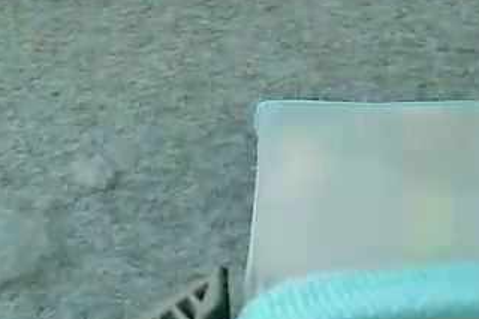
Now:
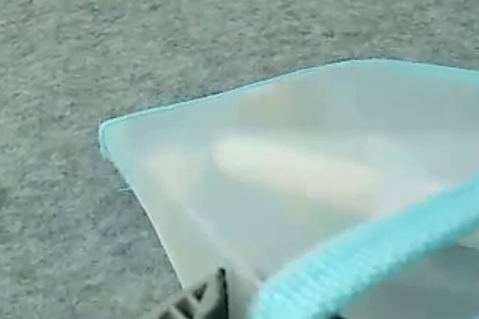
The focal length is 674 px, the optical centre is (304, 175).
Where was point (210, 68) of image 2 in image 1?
[322, 72]
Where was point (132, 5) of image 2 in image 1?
[247, 4]
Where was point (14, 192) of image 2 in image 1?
[128, 175]
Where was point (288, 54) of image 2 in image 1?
[401, 65]
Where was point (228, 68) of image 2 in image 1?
[339, 74]
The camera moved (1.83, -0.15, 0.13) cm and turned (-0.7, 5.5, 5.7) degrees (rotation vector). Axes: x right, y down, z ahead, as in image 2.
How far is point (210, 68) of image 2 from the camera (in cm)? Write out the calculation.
Match in image 1: (322, 72)
Lens distortion: small
Corrected for the turn = (322, 72) rotated by (0.7, -5.5, -5.7) degrees = (247, 65)
Shift in x = 247 - 210 = 37 px
Pixels from centre = 247 - 304 = -57 px
Depth = (focal length × move right - pixels from centre × move ahead) / shift = (674 × 1.83 - (-57) × 0.13) / 37 = (1233.42 - (-7.41)) / 37 = 1240.83 / 37 = 33.5 cm
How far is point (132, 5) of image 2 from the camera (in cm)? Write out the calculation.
Match in image 1: (247, 4)
Lens distortion: small
Corrected for the turn = (247, 4) rotated by (0.7, -5.5, -5.7) degrees = (163, 3)
Shift in x = 163 - 132 = 31 px
Pixels from centre = 163 - 304 = -141 px
Depth = (focal length × move right - pixels from centre × move ahead) / shift = (674 × 1.83 - (-141) × 0.13) / 31 = (1233.42 - (-18.33)) / 31 = 1251.75 / 31 = 40.4 cm
